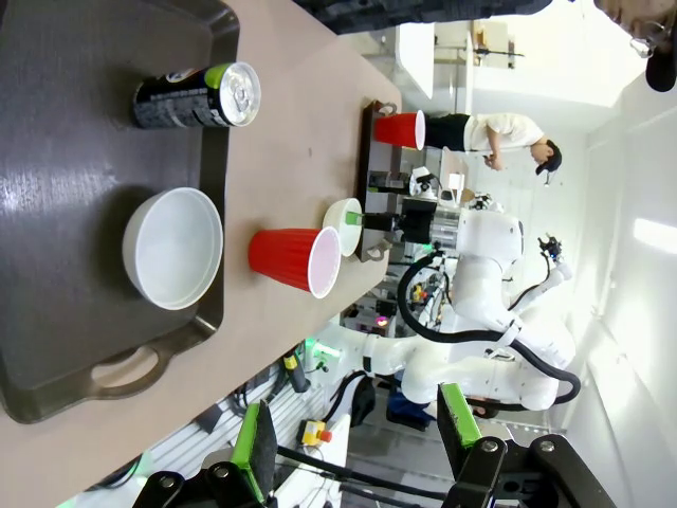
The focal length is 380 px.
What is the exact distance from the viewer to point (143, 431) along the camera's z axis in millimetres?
375

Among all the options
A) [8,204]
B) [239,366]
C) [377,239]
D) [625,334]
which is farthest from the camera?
[625,334]

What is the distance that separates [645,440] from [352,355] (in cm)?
254.0

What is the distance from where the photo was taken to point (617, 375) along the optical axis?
8.704 ft

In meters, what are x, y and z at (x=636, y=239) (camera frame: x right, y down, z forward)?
(2.655, -0.179, 2.684)

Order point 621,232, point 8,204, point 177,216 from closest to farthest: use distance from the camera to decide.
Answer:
point 8,204 < point 177,216 < point 621,232

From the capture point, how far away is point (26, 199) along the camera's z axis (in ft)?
0.725

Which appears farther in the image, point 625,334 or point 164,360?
point 625,334

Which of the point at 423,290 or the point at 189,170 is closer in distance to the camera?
the point at 189,170

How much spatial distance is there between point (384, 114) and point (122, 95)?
0.736 m

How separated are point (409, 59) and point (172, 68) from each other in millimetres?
1104

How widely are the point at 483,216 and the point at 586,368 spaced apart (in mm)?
3834

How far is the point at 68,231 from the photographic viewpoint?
264mm

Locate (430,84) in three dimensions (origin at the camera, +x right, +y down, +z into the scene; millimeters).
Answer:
(415, -794, 1579)

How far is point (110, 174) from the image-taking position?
0.295 metres

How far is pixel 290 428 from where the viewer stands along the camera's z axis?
1.081m

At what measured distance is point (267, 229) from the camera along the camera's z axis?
56.2 cm

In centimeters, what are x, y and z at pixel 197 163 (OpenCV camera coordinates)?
(-15.6, -10.7, 39.8)

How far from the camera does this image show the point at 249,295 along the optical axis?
0.549 metres

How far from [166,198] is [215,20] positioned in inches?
8.39

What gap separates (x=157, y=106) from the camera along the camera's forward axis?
280mm

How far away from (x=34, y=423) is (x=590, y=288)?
15.261 ft

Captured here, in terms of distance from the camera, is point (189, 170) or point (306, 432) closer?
point (189, 170)
